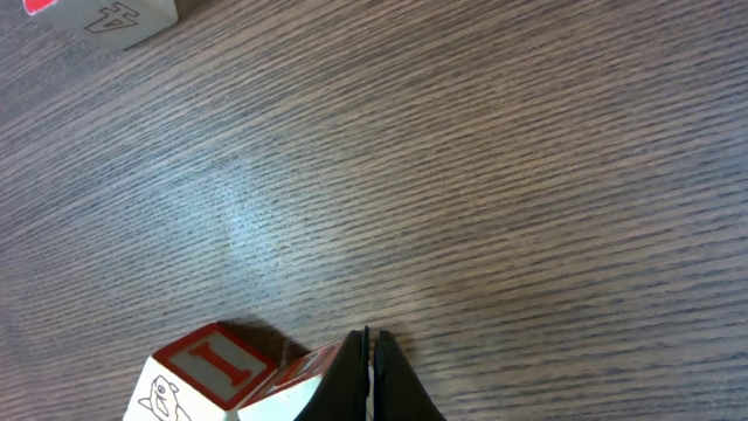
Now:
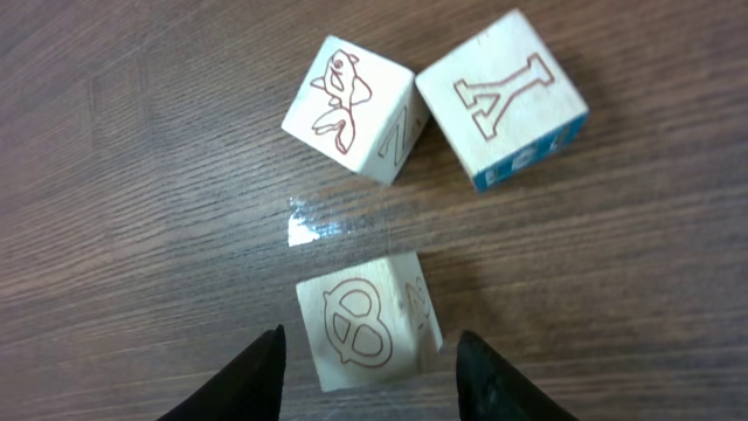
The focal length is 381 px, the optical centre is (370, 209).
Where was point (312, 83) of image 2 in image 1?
[140, 402]
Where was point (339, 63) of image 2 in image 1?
[162, 389]
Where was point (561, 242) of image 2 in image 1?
out of view
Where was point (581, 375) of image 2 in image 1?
out of view
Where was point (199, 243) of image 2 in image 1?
out of view
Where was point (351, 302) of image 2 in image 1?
out of view
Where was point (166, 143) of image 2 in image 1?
[30, 358]
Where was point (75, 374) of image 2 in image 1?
out of view
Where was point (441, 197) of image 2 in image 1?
out of view
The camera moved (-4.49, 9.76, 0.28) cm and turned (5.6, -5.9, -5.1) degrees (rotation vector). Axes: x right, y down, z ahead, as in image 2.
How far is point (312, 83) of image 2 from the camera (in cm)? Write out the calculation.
In image 1: (140, 402)
Lens distortion: small
With the camera's turn undone = (140, 402) rotated by (-5.6, 5.9, 5.1) degrees = (163, 418)
Disparity in y = 418 - 83 = 335 px
Pixels from centre = 418 - 209 = 209 px
Depth = (focal length * move down - pixels from centre * move ahead) / disparity = (381 * 9.76 - 209 * 0.28) / 335 = (3718.56 - 58.52) / 335 = 3660.04 / 335 = 10.9 cm
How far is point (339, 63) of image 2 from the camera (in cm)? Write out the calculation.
In image 1: (162, 389)
Lens distortion: small
With the camera's turn undone = (162, 389) rotated by (-5.6, 5.9, 5.1) degrees = (185, 408)
Disparity in y = 408 - 63 = 345 px
Pixels from centre = 408 - 209 = 199 px
Depth = (focal length * move down - pixels from centre * move ahead) / disparity = (381 * 9.76 - 199 * 0.28) / 345 = (3718.56 - 55.72) / 345 = 3662.84 / 345 = 10.6 cm
